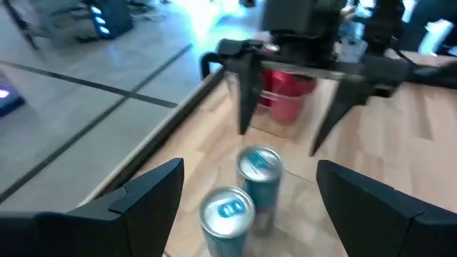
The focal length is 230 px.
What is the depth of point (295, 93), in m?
0.439
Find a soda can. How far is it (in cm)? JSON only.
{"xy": [227, 210], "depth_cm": 21.9}
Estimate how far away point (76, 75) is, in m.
2.492
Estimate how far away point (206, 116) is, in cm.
53.4
